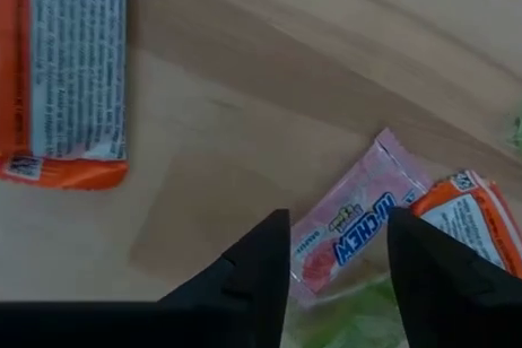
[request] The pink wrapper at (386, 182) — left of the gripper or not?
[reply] No
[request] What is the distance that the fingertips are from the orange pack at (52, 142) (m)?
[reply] Approximately 0.082 m.
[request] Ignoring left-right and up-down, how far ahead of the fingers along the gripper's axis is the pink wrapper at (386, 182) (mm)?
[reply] Something like 24 mm.
